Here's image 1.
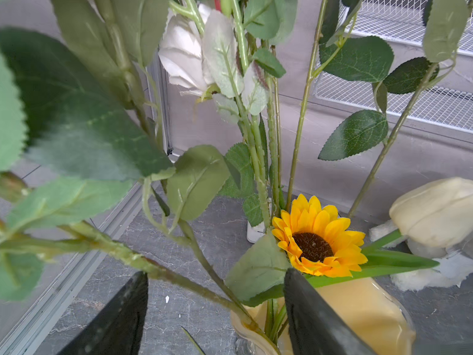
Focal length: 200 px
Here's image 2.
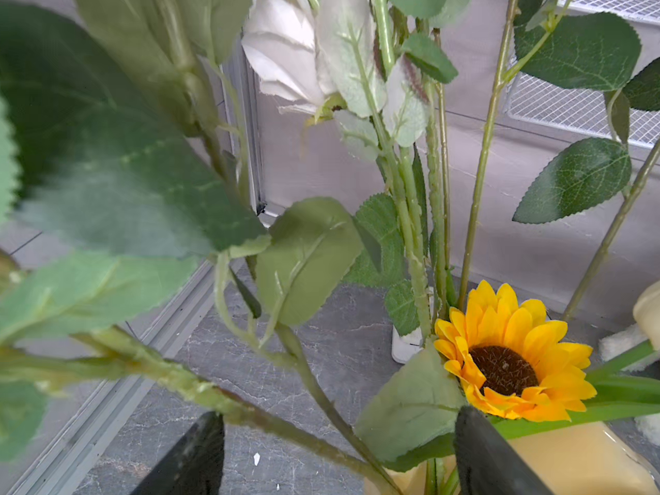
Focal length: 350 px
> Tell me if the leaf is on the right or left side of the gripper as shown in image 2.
right
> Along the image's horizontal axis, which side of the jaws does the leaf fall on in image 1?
right
